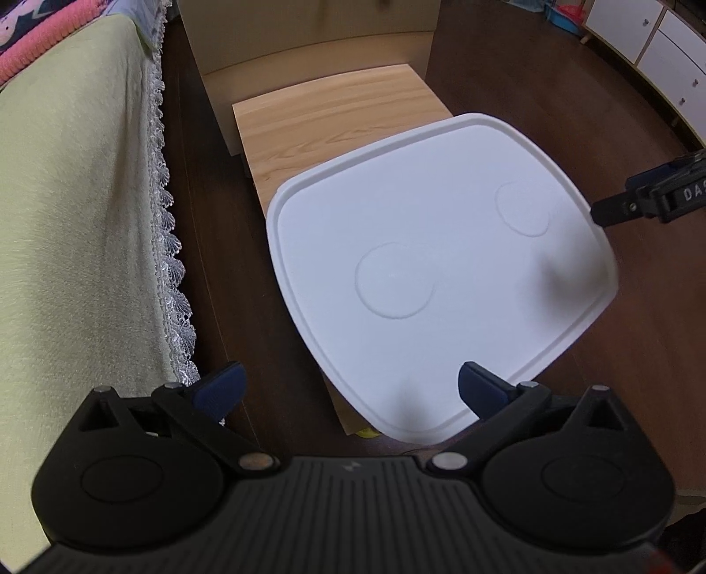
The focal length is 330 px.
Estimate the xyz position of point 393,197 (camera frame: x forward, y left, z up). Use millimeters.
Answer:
(280, -29, 86)

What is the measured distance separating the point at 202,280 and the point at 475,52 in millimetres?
1269

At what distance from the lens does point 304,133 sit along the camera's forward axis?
0.443m

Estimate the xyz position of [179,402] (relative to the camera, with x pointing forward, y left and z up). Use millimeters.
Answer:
(83, 53, -32)

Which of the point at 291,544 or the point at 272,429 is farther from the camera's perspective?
the point at 272,429

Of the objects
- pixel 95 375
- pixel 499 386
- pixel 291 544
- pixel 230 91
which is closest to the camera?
pixel 291 544

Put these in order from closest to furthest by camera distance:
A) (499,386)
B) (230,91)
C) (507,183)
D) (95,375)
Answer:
(499,386) < (95,375) < (507,183) < (230,91)

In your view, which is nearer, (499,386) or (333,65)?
(499,386)

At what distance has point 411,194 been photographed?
0.281m

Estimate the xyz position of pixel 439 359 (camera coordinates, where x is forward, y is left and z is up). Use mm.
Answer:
(237, -59, -48)

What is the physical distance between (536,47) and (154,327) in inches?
72.76

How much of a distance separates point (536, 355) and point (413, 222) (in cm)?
15.3

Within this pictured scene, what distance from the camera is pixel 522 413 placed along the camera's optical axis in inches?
3.10

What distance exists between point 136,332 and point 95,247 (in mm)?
99

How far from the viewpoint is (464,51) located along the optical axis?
0.980 m

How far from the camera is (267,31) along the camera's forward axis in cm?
36.4

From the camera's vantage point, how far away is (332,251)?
0.262 metres

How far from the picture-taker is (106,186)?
269 mm

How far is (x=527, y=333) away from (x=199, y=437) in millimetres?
251

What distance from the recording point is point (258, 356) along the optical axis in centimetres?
55.4

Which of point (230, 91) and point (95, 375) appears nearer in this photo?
point (95, 375)

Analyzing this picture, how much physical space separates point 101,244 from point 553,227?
0.441 meters

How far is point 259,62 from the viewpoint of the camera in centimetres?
41.5
